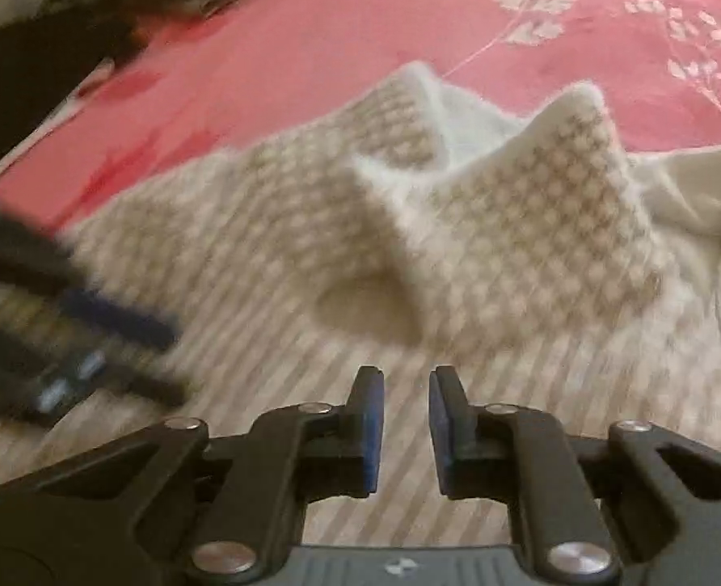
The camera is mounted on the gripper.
At what distance from the camera does the spot at (200, 204) appear? A rough figure will do. Tell me briefly.
=> Roughly 11 inches.
When you look at this photo, can you tell me which of the two, the spot at (483, 444) or the spot at (685, 381), is positioned farther away from the camera that took it? Tell me briefly.
=> I think the spot at (685, 381).
How distant is the spot at (292, 211) from the spot at (559, 312)? A rough figure will do. Tell me briefly.
=> That's roughly 5 inches.
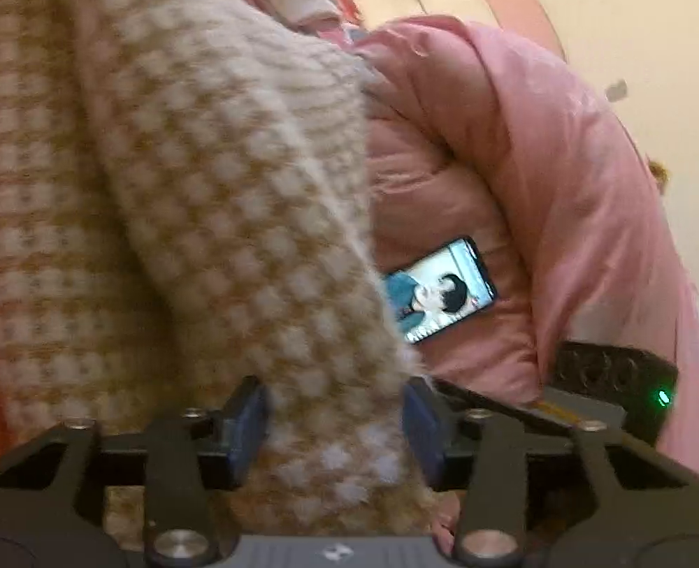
At what distance from the camera does the spot at (91, 148) appear? A rough figure will do. Tell me briefly.
=> Roughly 5 inches.
When you look at this photo, can you tell me which of the two, the pink duvet at (563, 184) or the checked sweater at (163, 184), is positioned farther away from the camera that took it? Tell me briefly.
=> I think the pink duvet.
How distant is the pink duvet at (563, 184) from the phone at (440, 298)? A rough figure will do. Tell me briefly.
=> That's roughly 6 inches.
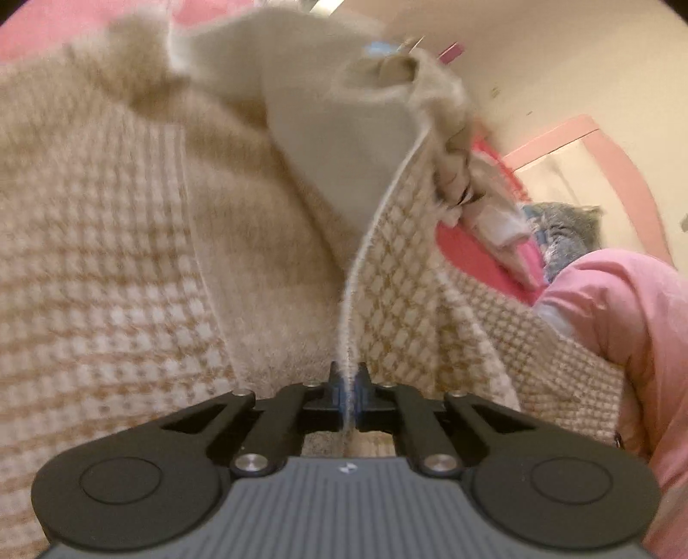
At what distance from the camera does the cream wall at (538, 65) appear? A rough figure will do. Tell me briefly.
=> Roughly 43 inches.
When you look at this photo, can you tell me which of the two, the spot at (286, 207) or the spot at (600, 406), is positioned farther away from the camera that took it? Tell me briefly.
=> I think the spot at (600, 406).
How distant is the cream wall at (538, 65) from the spot at (600, 406)? A rough figure will do. Tell me briefly.
=> That's roughly 67 inches.
